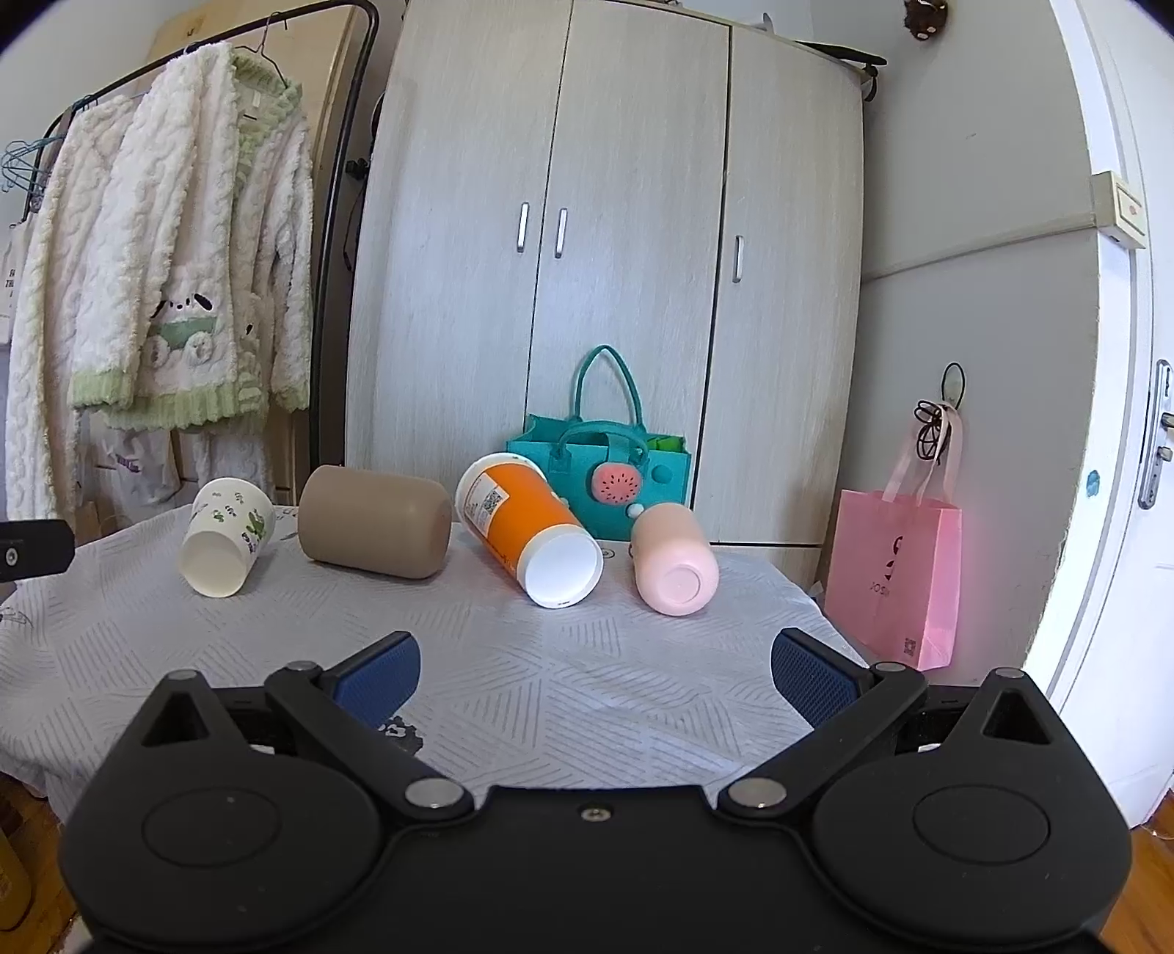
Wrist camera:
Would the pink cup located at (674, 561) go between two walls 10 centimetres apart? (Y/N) Y
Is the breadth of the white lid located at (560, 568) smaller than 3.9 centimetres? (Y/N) N
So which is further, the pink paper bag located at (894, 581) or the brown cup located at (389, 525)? The pink paper bag is further.
